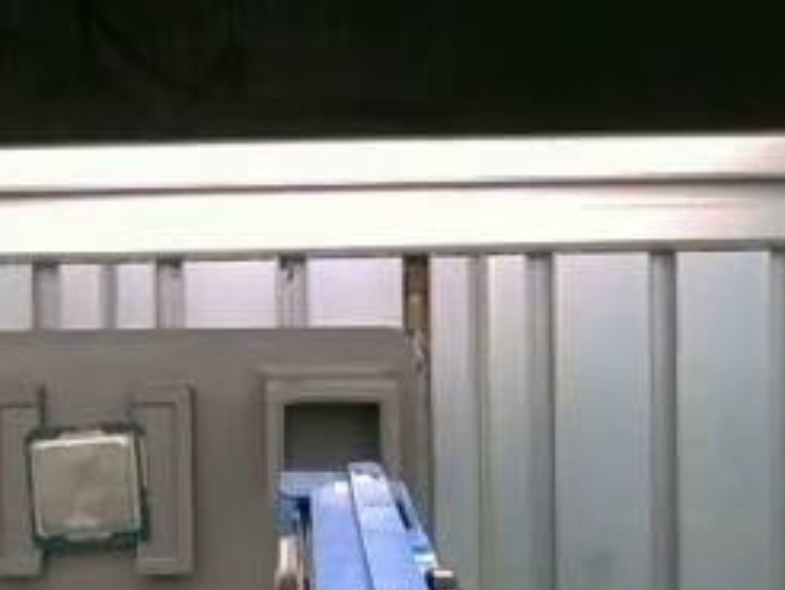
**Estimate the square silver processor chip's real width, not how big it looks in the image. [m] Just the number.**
0.036

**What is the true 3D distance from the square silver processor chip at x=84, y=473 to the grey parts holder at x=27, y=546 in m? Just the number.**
0.030

